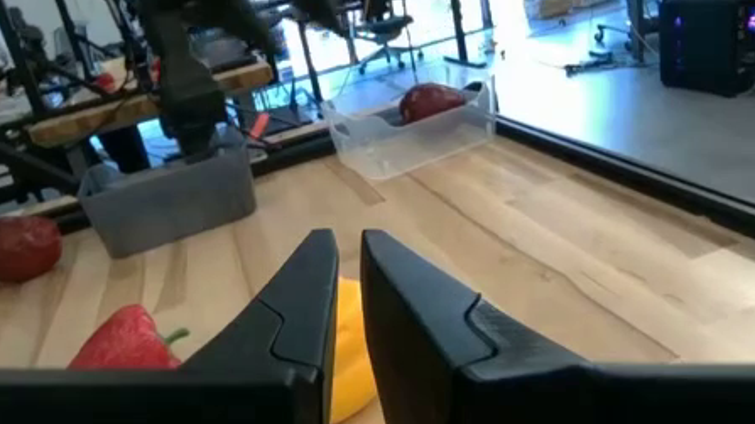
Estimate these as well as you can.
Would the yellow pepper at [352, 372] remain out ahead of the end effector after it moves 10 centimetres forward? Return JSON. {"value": true}
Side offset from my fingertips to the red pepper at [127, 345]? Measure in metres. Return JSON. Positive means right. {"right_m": -0.123}
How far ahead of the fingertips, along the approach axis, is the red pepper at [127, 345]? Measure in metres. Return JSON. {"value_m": 0.189}
